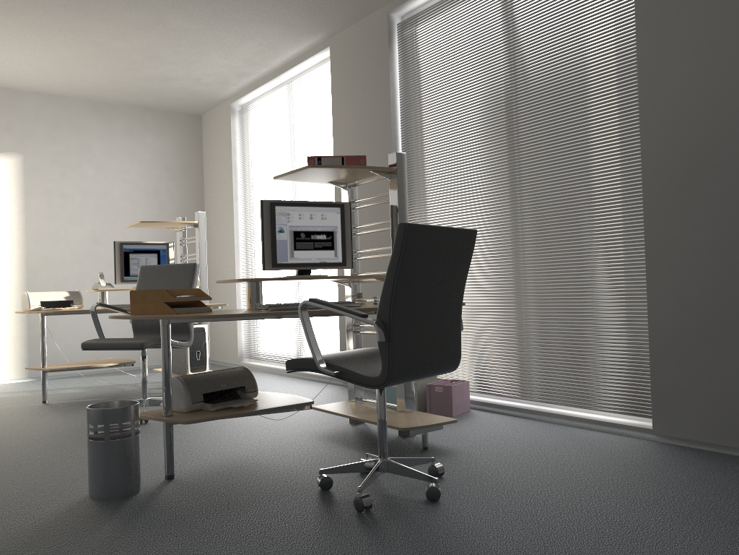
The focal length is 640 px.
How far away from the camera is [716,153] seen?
2990mm

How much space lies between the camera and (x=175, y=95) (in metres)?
6.95

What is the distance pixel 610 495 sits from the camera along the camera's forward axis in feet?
7.99

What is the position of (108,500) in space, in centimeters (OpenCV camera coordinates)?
(-105, 90, 258)

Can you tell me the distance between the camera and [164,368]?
9.35 ft

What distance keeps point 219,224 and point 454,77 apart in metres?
3.87

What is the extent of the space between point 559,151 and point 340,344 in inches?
101

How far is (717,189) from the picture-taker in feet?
9.81

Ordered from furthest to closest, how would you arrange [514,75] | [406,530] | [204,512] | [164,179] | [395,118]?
[164,179]
[395,118]
[514,75]
[204,512]
[406,530]

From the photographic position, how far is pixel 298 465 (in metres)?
3.01

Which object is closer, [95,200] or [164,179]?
[95,200]

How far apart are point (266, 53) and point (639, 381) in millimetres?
4269

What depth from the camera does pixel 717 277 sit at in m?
3.00

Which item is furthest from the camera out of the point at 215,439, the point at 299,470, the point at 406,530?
the point at 215,439

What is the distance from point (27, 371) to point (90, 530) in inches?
196

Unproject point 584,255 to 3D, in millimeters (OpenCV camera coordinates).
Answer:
(1224, -126, 3650)

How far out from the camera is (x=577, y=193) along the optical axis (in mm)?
3675

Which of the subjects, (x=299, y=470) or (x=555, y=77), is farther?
(x=555, y=77)

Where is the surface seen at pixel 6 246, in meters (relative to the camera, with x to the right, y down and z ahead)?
(-3.67, -0.32, 6.47)

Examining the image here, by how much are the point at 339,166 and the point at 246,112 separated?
3985 mm

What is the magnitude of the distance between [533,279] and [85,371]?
5.12 metres

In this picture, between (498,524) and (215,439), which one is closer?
(498,524)

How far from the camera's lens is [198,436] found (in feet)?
12.2
